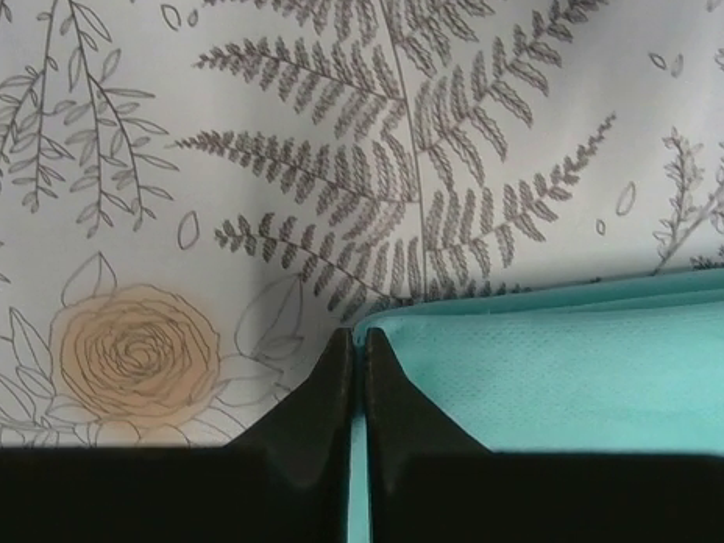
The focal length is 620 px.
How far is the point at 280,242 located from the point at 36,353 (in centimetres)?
6.5

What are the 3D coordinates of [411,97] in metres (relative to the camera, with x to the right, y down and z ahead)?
(0.011, -0.039, 0.138)

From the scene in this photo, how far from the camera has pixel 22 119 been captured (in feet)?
0.419

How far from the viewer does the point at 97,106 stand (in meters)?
0.129

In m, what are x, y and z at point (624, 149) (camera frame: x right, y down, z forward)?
(0.065, -0.030, 0.151)

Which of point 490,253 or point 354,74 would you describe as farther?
point 490,253

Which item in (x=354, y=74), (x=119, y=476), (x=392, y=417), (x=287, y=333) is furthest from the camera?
(x=287, y=333)

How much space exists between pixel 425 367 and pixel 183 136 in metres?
0.081

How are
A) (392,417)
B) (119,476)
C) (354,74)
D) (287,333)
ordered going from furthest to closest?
1. (287,333)
2. (354,74)
3. (392,417)
4. (119,476)

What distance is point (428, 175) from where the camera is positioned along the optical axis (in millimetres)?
146

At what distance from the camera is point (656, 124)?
149 mm

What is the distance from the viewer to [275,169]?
140mm

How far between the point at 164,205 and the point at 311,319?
0.045 m

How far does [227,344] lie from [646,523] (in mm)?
133

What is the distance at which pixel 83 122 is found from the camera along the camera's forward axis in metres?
0.130

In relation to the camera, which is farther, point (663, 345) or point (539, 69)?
point (663, 345)

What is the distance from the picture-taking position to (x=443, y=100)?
0.140 meters

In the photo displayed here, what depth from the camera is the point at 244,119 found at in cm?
13.5

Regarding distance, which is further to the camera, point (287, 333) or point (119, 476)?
point (287, 333)

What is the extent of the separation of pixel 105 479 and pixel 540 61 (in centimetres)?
13.4

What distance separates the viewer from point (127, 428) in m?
0.159

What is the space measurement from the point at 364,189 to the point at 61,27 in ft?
0.235

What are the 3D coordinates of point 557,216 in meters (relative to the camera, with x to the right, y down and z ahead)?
(0.050, -0.014, 0.155)
